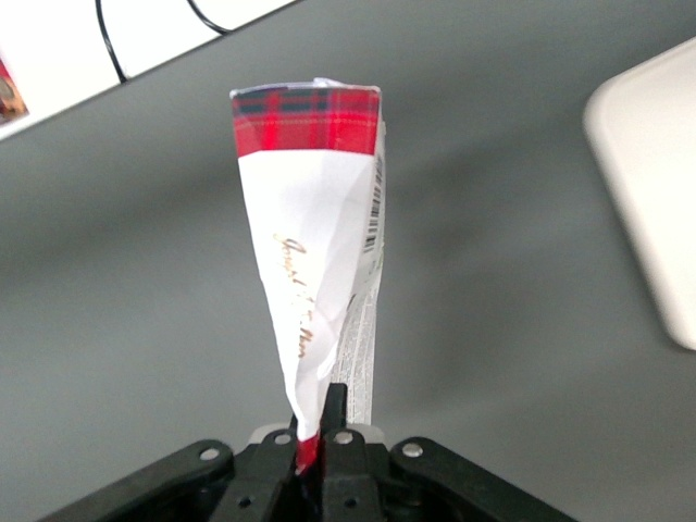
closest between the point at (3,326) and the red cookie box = The red cookie box
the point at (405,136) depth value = 14.8 inches
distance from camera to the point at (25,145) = 15.5 inches
